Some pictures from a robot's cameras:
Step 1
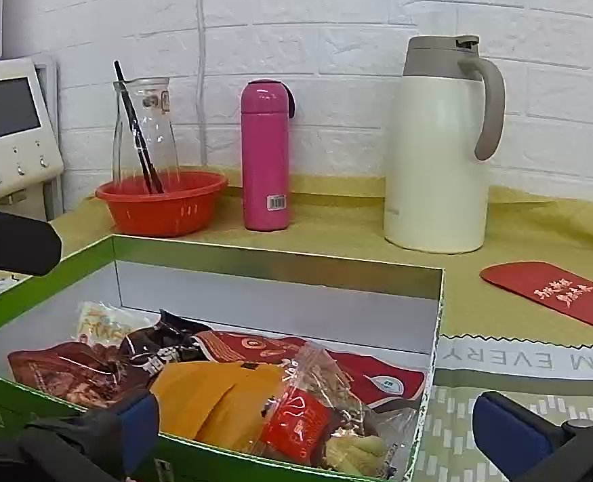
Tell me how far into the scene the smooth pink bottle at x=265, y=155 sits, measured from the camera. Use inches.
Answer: about 25.9 inches
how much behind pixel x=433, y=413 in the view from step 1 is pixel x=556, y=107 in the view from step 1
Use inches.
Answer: about 12.6 inches
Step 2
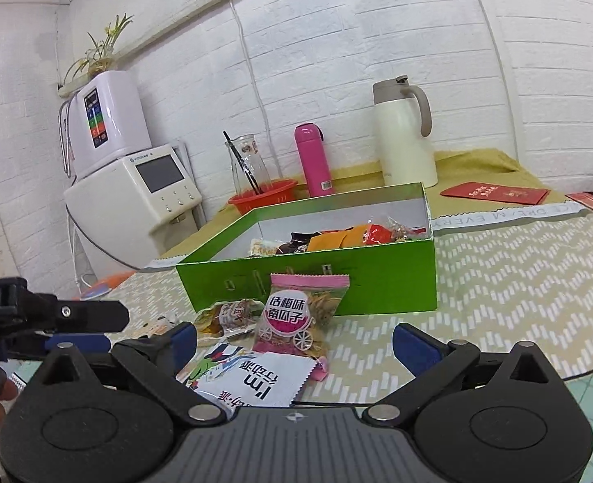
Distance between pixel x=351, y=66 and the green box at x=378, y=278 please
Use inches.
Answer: about 25.9 inches
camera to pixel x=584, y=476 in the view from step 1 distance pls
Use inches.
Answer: about 2.6 inches
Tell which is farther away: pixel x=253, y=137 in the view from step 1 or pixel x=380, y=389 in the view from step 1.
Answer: pixel x=253, y=137 in the view from step 1
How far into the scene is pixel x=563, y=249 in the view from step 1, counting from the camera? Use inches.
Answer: about 23.4 inches
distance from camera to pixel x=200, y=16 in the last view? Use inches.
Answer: about 28.8 inches
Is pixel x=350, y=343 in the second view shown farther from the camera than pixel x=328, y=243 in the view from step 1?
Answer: no
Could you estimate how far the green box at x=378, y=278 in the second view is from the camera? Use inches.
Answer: about 10.0 inches
